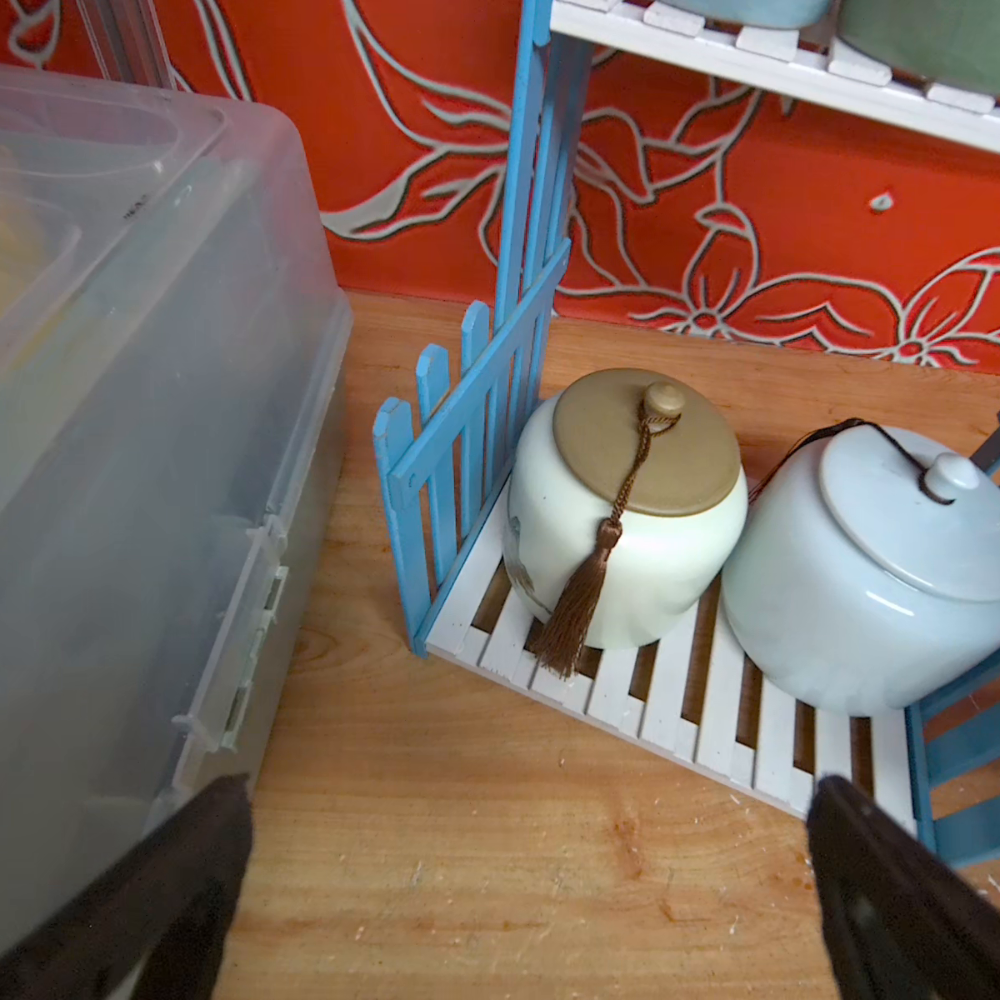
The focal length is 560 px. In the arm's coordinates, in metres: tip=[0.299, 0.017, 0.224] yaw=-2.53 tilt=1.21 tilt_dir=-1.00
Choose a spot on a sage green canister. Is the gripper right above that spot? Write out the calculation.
Sage green canister: at (994, 47)
Going straight down, the gripper lands at: (463, 943)
Offset right in the image ≈ 0.131 m
Offset up in the image ≈ 0.174 m
Image right, in the arm's axes = (cos(yaw), sin(yaw)) = (cos(-2.53), sin(-2.53)) = (-0.819, -0.574)
Image up, in the arm's axes = (-sin(yaw), cos(yaw)) = (0.574, -0.819)
Move = offset right * image right + offset up * image up = 0.131 * (-0.819, -0.574) + 0.174 * (0.574, -0.819) = (-0.007, -0.218) m
New position = tip + move = (0.299, 0.017) + (-0.007, -0.218) = (0.292, -0.201) m
Distance to move = sqrt((-0.007)^2 + (-0.218)^2) = 0.218 m
Lined up (within 0.02 m)? 0.218 >= 0.02, so no
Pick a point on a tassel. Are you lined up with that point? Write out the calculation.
Tassel: at (561, 640)
Going straight down, the gripper lands at: (463, 943)
Offset right in the image ≈ 0.042 m
Offset up in the image ≈ 0.115 m
Image right, in the arm's axes = (cos(yaw), sin(yaw)) = (cos(-2.53), sin(-2.53)) = (-0.819, -0.574)
Image up, in the arm's axes = (-sin(yaw), cos(yaw)) = (0.574, -0.819)
Move = offset right * image right + offset up * image up = 0.042 * (-0.819, -0.574) + 0.115 * (0.574, -0.819) = (0.032, -0.118) m
New position = tip + move = (0.299, 0.017) + (0.032, -0.118) = (0.331, -0.101) m
Distance to move = sqrt(0.032^2 + (-0.118)^2) = 0.122 m
Lined up (within 0.02 m)? 0.122 >= 0.02, so no
